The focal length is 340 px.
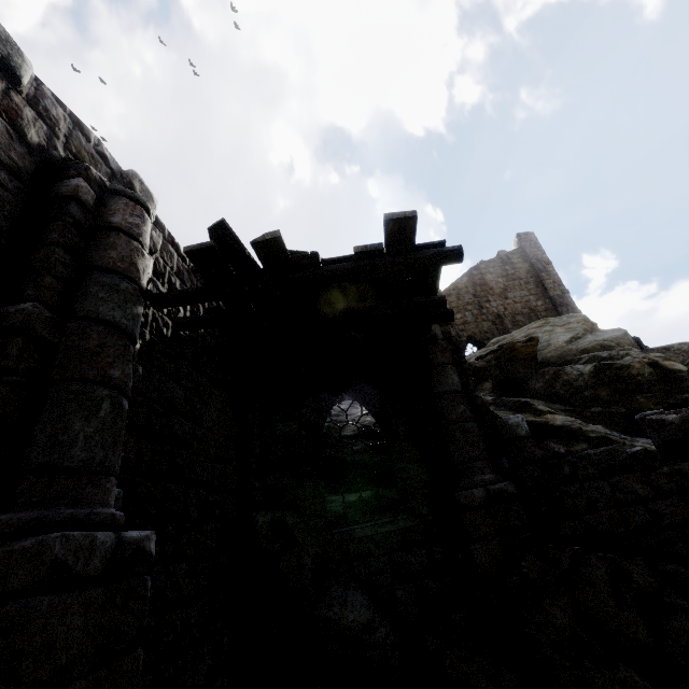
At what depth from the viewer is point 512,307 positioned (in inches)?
933

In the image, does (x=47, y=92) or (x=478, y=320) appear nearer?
(x=47, y=92)

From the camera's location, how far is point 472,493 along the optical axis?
19.1 ft

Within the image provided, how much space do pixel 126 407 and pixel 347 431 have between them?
319 inches

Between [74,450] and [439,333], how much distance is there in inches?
261

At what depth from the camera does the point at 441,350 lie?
7.35 m

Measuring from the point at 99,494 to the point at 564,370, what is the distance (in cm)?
1398

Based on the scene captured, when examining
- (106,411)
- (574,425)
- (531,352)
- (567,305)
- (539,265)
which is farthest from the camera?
(539,265)

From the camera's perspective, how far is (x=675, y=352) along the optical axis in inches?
539

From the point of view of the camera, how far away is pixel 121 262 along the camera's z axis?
3658 millimetres

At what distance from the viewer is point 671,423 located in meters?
6.77

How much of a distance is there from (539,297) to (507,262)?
3591 millimetres

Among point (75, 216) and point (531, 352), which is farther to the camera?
point (531, 352)

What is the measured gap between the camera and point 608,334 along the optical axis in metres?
15.0

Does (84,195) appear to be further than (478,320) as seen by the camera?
No

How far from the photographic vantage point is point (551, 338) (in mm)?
16203

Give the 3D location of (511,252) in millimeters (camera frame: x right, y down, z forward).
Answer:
(12612, -6934, 25953)

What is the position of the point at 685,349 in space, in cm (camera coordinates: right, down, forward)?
(1335, 19, 1350)

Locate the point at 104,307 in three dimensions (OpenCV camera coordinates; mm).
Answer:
(-2299, -356, 3307)

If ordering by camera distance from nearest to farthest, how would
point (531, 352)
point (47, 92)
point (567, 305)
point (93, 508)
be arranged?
point (93, 508)
point (47, 92)
point (531, 352)
point (567, 305)

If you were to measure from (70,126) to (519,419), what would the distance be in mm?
8459

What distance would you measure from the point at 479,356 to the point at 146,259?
14.4m

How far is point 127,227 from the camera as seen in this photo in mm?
3914
